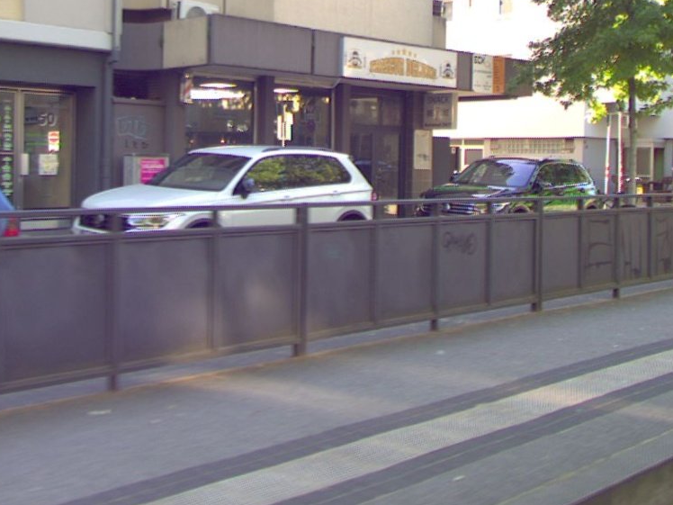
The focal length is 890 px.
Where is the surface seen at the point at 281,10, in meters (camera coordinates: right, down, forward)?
(-1.11, -4.62, 17.42)

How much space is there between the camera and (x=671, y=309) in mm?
7870

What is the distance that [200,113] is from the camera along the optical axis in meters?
23.0

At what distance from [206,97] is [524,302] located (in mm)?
16372

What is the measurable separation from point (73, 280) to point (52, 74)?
34.4 feet

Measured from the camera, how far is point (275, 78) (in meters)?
17.4

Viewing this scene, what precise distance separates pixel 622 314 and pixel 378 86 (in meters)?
13.2

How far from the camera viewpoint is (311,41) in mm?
15724

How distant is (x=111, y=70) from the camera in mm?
14714

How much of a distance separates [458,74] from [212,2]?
5.81m

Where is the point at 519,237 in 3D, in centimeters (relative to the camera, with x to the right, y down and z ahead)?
(147, -13, 760)

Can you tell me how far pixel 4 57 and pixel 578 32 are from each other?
12.6 meters

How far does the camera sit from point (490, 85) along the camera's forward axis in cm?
1987

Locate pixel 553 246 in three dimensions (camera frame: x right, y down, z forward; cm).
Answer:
(183, -7, 798)

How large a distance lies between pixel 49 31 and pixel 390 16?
28.3 feet

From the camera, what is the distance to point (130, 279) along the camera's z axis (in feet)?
15.5

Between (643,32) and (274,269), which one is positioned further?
(643,32)

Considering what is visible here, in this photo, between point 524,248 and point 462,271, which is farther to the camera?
point 524,248

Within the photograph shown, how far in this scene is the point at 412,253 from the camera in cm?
655

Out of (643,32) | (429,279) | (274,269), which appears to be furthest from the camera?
(643,32)

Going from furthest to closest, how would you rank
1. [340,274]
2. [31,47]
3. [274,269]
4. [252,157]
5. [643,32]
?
[643,32], [31,47], [252,157], [340,274], [274,269]

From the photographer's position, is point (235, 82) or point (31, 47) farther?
point (235, 82)

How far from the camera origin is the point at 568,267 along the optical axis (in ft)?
27.0
